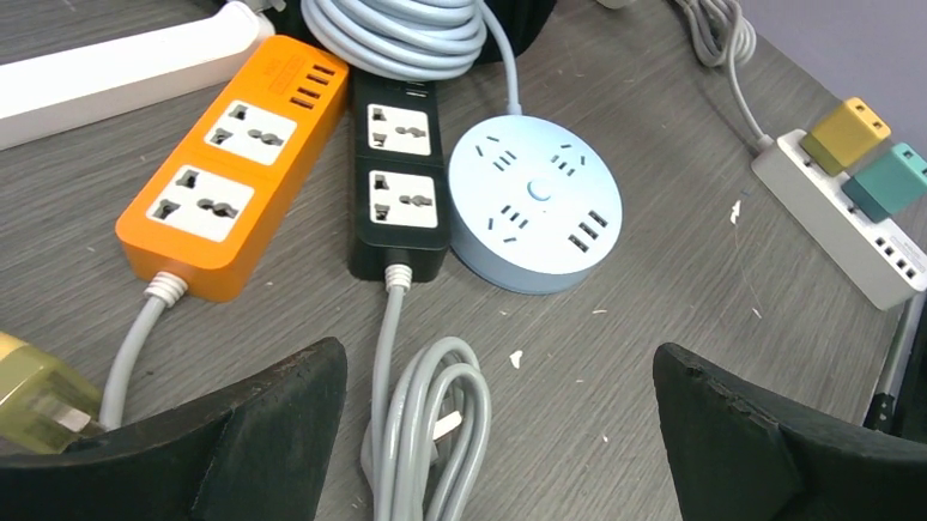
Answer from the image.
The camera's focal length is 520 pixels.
Let me know the depth of the teal plug at (897,179).
37.6 centimetres
Align with the yellow plug at (852,131): left or right?
right
Is the teal plug at (897,179) sitting left or right of the fingertips?
right
